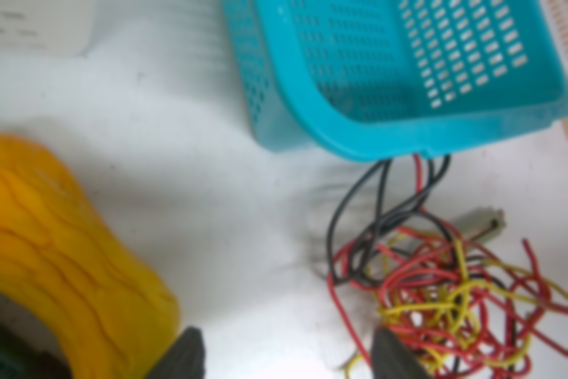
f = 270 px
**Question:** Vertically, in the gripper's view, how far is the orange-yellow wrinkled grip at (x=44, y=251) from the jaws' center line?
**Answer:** 1.0 inches up.

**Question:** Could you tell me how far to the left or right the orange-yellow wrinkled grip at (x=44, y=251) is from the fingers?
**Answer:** 3.5 inches left.

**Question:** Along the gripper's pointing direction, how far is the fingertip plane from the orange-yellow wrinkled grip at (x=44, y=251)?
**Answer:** About 0.7 inches.

